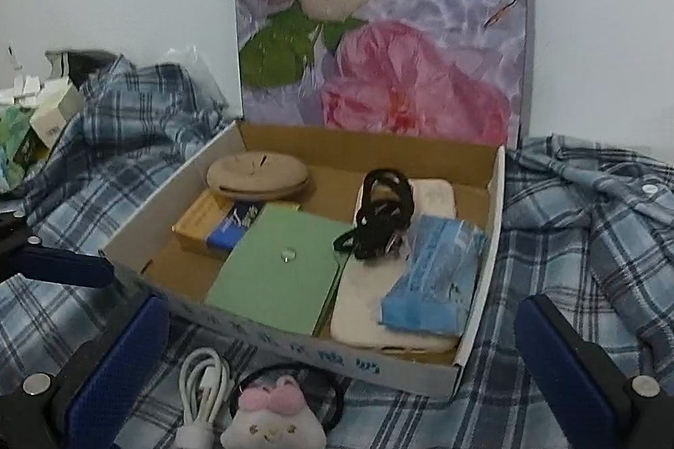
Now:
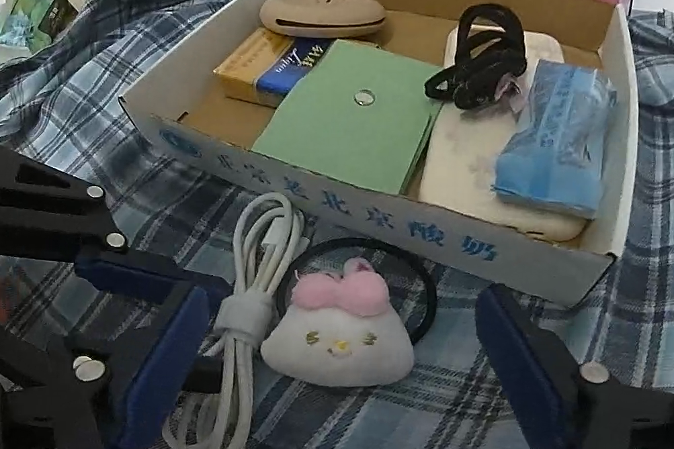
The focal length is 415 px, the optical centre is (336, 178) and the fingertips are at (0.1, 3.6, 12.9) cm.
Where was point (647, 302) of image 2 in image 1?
[515, 390]
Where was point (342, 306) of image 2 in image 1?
[271, 408]
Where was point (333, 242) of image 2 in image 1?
[267, 368]
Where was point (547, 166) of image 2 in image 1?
[415, 305]
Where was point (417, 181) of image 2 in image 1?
[329, 319]
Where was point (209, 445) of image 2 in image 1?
out of view
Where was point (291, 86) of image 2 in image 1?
[233, 244]
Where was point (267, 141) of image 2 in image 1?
[215, 293]
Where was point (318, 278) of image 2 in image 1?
[255, 390]
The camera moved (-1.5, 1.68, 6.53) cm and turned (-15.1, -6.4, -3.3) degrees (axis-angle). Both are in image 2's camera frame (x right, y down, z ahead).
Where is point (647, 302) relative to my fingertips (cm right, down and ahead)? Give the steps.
Same point in image 1: (515, 390)
Lens distortion: too large to triangulate
Estimated depth ≈ 11.9 cm
Right of the camera ≈ 11.8 cm
Down from the camera ≈ 4.7 cm
Offset = (right, down, depth) - fingertips = (11.8, 4.7, 11.9) - (0.1, 3.6, 12.9) = (11.7, 1.1, -1.0) cm
Would the fingertips close on that exact spot? no
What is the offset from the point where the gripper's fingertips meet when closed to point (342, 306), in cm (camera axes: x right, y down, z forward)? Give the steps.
Same point in image 1: (271, 408)
Lens distortion: too large to triangulate
Estimated depth ≈ 12.4 cm
Right of the camera ≈ 0.2 cm
Down from the camera ≈ 4.0 cm
Offset = (right, down, depth) - fingertips = (0.2, 4.0, 12.4) - (0.1, 3.6, 12.9) = (0.1, 0.4, -0.5) cm
Would the fingertips close on that exact spot? yes
